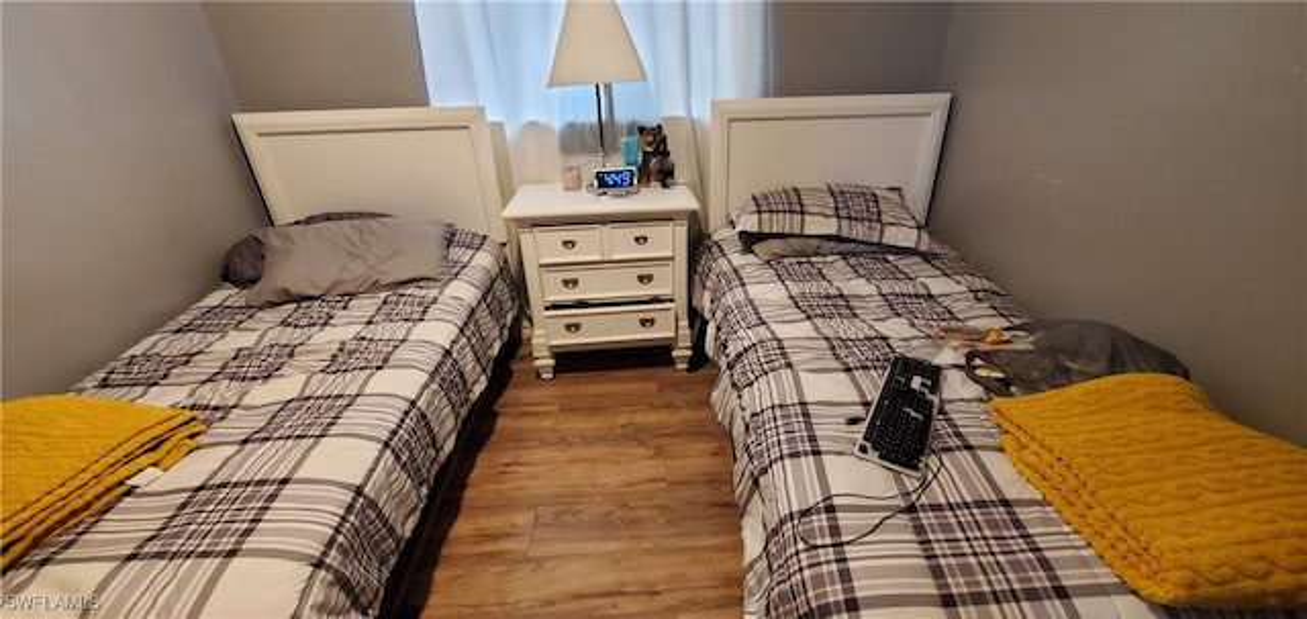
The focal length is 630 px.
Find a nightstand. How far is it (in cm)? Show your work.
Position in the image: (605, 268)
Opposite edges: (505, 217), (685, 305)
Apparent span = √((685 − 505)² + (305 − 217)²) = 200 px
Actual span ≈ 71.4 cm
Distance from the camera = focal length × actual span ÷ apparent span = 630 × 71.4 ÷ 200 = 224.9 cm
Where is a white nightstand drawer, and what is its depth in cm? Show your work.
Position in the image: (607, 282)
Opposite edges: (542, 284), (670, 278)
Apparent span = √((670 − 542)² + (284 − 278)²) = 128 px
Actual span ≈ 46.5 cm
Distance from the camera = focal length × actual span ÷ apparent span = 630 × 46.5 ÷ 128 = 228.9 cm
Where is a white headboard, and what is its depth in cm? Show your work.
Position in the image: (376, 164)
Opposite edges: (246, 152), (497, 174)
Apparent span = √((497 − 246)² + (174 − 152)²) = 252 px
Actual span ≈ 93.0 cm
Distance from the camera = focal length × actual span ÷ apparent span = 630 × 93.0 ÷ 252 = 232.5 cm
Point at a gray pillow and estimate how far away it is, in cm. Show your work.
Position in the image: (348, 258)
Opposite edges: (246, 293), (446, 244)
Apparent span = √((446 − 246)² + (293 − 244)²) = 206 px
Actual span ≈ 66.8 cm
Distance from the camera = focal length × actual span ÷ apparent span = 630 × 66.8 ÷ 206 = 204.3 cm
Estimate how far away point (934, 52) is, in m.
2.27
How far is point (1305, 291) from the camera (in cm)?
128.6
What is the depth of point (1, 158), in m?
1.56
